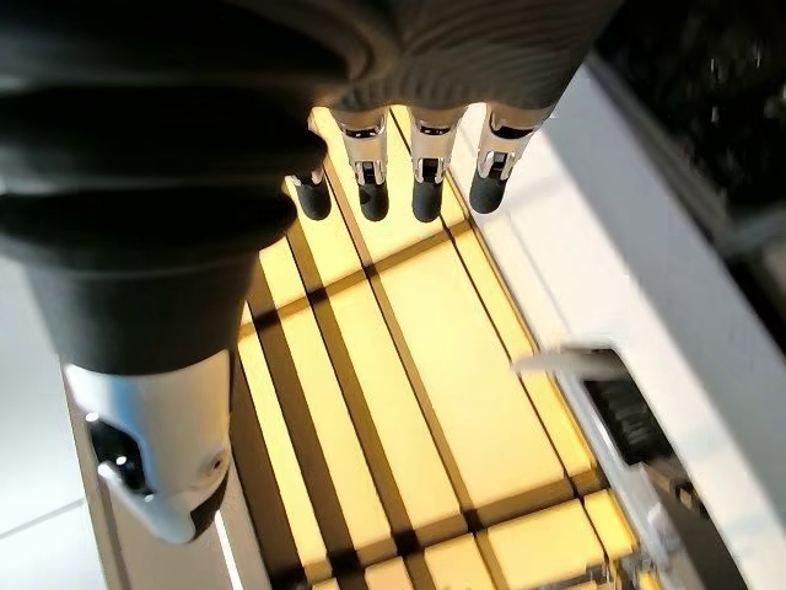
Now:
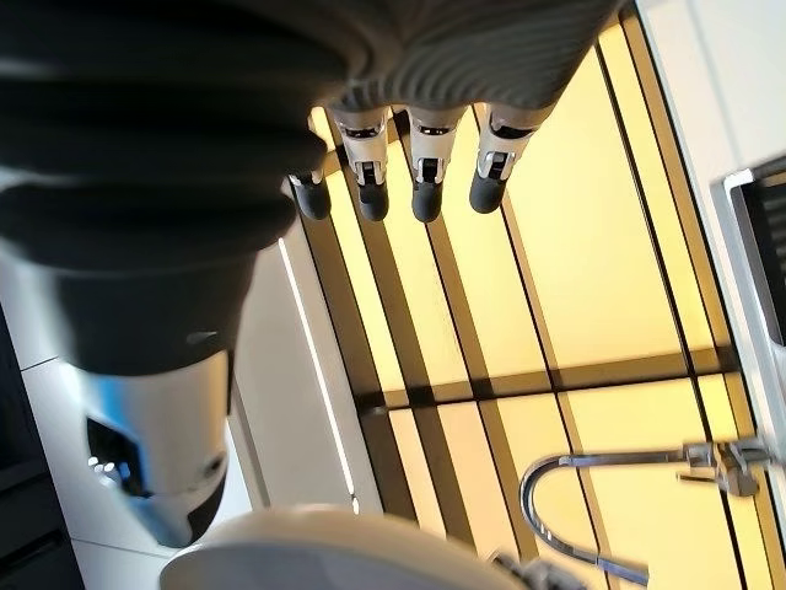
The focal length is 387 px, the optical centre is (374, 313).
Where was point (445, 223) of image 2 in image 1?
[352, 376]
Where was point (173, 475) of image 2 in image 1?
on the gripper
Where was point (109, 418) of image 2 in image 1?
on the gripper
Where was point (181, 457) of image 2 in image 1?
on the gripper
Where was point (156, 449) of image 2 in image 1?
on the gripper
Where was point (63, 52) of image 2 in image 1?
on the gripper
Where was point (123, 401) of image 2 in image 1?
on the gripper
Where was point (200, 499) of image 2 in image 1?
on the gripper
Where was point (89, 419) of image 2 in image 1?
on the gripper
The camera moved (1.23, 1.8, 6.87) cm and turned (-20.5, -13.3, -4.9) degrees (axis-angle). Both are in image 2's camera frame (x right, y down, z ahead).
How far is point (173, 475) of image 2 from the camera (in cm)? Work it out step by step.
In image 1: it moves with the camera, so can't triangulate
Estimated depth ~ 7.7 cm
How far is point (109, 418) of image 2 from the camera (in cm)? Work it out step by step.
In image 1: it moves with the camera, so can't triangulate
Estimated depth ~ 6.8 cm
